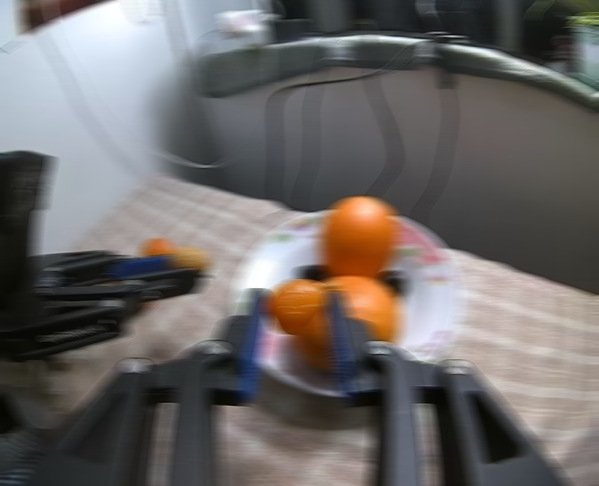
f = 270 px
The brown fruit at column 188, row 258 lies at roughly 0.172 m from the camera.
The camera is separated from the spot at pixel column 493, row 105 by 0.219 m.
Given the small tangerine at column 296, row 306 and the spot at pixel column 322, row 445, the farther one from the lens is the spot at pixel column 322, row 445.
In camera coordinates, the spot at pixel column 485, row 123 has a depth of 0.240 m.
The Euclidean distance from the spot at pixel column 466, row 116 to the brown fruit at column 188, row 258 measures 0.336 m.
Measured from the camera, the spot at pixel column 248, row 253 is 0.285 m away.
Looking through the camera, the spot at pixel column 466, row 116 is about 0.251 m away.
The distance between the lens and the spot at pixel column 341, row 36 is 0.275 m.
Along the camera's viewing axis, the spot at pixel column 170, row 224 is 0.344 m out.
